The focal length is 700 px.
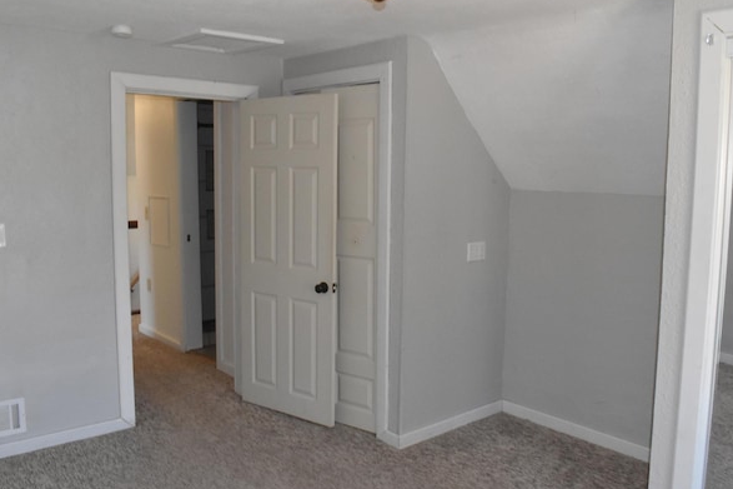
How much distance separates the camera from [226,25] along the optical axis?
3.44 metres

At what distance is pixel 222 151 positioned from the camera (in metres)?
4.90

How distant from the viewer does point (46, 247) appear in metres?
3.73

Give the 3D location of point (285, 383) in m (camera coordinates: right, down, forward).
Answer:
(-0.49, 0.84, 4.27)

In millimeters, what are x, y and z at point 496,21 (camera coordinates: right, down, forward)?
(597, -1021, 3226)

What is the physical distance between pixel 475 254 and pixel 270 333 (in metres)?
1.34

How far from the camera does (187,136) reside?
547 cm

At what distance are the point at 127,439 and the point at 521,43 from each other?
116 inches

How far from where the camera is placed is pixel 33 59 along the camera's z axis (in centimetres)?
361

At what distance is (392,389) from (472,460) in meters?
0.57

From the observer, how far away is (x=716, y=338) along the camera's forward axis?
101 inches

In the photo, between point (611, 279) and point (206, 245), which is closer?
point (611, 279)

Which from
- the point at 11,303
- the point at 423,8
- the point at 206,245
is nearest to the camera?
the point at 423,8

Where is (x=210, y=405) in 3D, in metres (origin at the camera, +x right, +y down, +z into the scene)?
(-0.98, 1.02, 4.43)

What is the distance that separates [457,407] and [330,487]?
107 centimetres

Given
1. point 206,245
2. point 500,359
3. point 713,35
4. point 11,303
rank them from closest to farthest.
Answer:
1. point 713,35
2. point 11,303
3. point 500,359
4. point 206,245

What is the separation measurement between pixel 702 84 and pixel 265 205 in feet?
8.37

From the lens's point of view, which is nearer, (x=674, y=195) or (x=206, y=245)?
(x=674, y=195)

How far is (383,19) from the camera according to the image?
326 cm

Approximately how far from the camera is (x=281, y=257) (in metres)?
4.20

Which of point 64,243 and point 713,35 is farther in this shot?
point 64,243

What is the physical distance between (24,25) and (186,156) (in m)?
2.02

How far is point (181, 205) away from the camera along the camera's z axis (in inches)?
218
